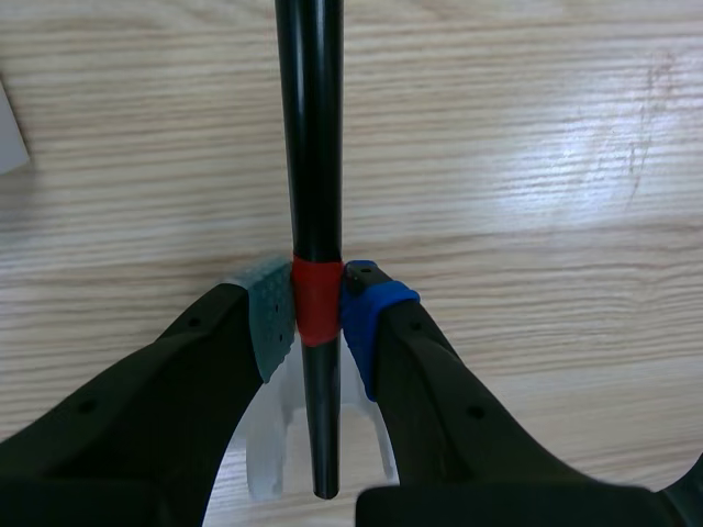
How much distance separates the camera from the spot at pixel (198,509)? About 8.0 cm
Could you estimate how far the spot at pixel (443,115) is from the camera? About 16.3 cm
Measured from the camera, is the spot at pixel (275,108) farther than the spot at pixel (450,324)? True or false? False
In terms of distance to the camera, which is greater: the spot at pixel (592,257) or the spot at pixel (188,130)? The spot at pixel (592,257)
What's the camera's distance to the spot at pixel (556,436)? About 25.5 cm
